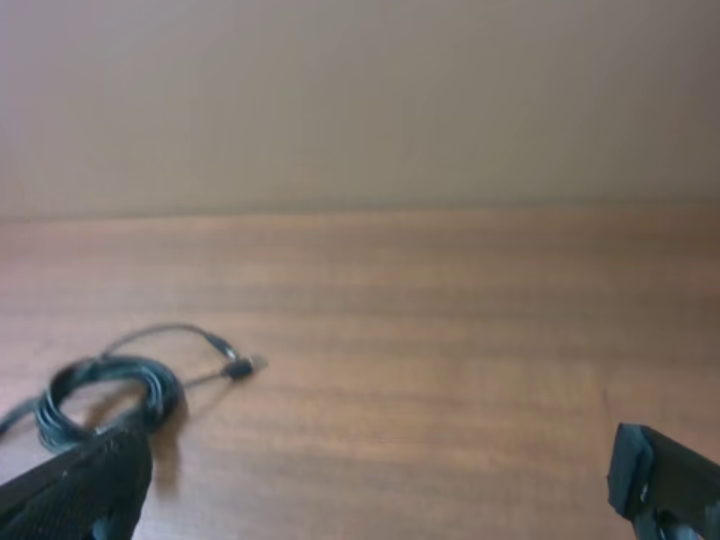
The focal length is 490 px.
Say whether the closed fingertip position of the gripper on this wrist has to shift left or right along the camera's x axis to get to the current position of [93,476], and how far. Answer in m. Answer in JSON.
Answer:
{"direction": "left", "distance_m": 0.047}

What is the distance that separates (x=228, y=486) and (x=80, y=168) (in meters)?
0.585

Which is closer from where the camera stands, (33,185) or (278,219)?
(278,219)

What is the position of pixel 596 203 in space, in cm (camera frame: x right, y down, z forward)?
(28.2, -7.9, 56.1)

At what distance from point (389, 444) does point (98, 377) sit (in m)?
0.226

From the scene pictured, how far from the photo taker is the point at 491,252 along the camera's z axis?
0.496 meters

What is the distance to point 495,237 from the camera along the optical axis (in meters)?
0.521

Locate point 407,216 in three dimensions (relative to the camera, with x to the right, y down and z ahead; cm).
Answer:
(6.0, -6.6, 59.9)

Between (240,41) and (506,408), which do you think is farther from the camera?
(240,41)

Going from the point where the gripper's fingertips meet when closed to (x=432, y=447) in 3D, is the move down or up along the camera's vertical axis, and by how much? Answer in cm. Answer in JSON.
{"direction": "down", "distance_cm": 7.5}

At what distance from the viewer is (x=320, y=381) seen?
36.6 cm

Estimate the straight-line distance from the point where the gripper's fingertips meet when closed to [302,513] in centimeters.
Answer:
20.9

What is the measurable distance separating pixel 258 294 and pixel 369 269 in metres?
0.114

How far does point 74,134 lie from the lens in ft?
2.221

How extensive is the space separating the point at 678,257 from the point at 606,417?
22.8 cm

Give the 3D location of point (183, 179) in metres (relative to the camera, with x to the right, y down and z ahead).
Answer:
(-0.239, -0.124, 0.677)

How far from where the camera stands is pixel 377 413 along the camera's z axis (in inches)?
13.00

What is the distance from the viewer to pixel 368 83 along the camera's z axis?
1.824 feet

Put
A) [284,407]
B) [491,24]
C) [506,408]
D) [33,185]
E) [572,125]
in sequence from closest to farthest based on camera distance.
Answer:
[506,408]
[284,407]
[491,24]
[572,125]
[33,185]

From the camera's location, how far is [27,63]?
2.091 ft

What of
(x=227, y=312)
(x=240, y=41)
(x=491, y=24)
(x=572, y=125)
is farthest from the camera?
(x=240, y=41)

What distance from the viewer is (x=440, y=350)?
37.6cm

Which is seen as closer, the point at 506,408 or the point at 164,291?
the point at 506,408

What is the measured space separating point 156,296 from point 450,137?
1.213 feet

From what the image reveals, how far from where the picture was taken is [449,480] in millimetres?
276

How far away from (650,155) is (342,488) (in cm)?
48.8

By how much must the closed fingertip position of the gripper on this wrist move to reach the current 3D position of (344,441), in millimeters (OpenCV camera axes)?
(-15, 75, 218)
